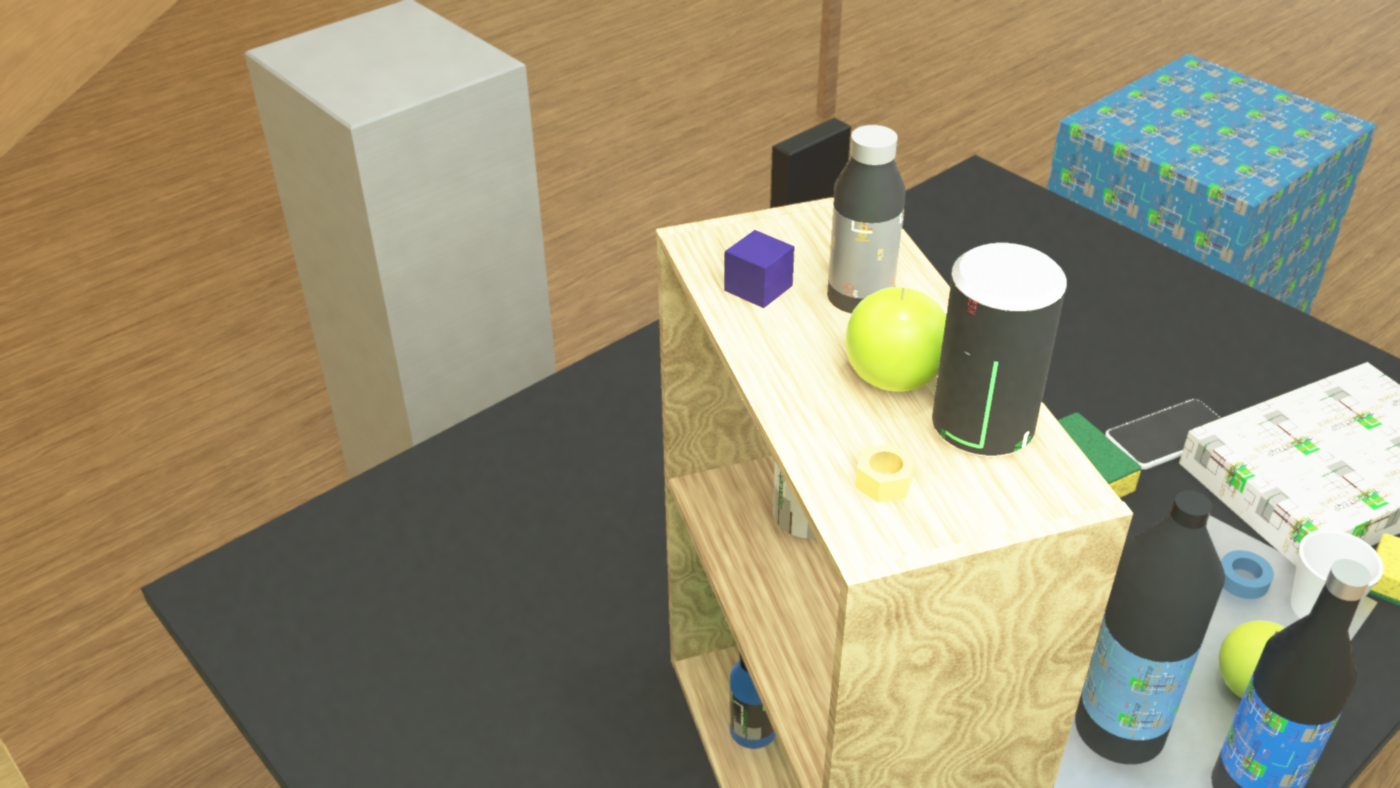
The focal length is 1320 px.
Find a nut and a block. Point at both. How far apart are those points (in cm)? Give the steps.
Nut: at (883, 482), depth ≈ 78.7 cm
Block: at (759, 268), depth ≈ 93.1 cm
Gap in the image plane ≈ 15.7 cm
Depth gap = 93.1 - 78.7 = 14.4 cm
Distance = √(gap in the image plane² + depth gap²) = √(15.7² + 14.4²) = 21.3 cm
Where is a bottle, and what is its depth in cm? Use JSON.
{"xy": [1151, 634], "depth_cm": 115.3}
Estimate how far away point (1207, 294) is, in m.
1.864
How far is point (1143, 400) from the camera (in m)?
1.688
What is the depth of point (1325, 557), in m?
1.414
